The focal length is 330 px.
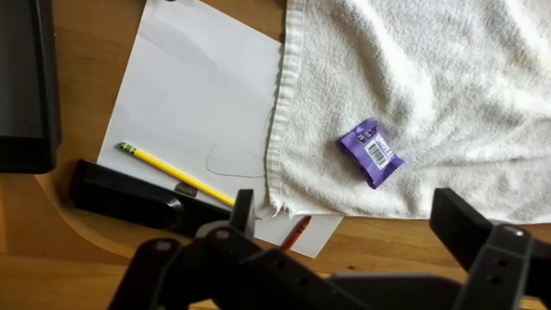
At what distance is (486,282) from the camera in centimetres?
8.2

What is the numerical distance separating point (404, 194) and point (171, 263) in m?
0.351

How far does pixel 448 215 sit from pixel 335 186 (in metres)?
0.240

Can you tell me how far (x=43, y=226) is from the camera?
368 mm

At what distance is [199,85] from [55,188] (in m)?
0.194

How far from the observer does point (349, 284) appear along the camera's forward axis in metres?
0.091

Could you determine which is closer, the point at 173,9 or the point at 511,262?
the point at 511,262

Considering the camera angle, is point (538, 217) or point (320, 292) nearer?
point (320, 292)

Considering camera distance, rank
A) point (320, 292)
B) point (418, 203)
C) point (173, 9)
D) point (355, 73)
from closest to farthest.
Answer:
point (320, 292) < point (173, 9) < point (355, 73) < point (418, 203)

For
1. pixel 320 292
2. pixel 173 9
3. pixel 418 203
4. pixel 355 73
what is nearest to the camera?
pixel 320 292

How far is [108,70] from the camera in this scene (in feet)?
1.049

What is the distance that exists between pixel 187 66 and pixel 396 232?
0.317 meters

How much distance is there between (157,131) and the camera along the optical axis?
1.137 ft

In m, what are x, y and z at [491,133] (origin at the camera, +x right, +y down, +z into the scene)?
(0.241, -0.024, 0.365)

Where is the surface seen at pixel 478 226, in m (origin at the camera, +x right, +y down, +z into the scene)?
(0.077, 0.027, 0.124)

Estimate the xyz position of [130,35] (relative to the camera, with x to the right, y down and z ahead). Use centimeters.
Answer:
(-13.3, -10.9, 30.8)

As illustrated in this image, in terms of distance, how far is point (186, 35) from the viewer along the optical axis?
0.310m

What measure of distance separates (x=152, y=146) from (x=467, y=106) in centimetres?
33.7

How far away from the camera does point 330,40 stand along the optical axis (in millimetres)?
317

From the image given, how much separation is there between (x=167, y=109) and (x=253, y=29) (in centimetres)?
11.7

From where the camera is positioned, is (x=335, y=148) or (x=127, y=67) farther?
(x=335, y=148)

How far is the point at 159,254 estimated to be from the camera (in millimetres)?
103

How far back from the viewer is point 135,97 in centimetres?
33.1
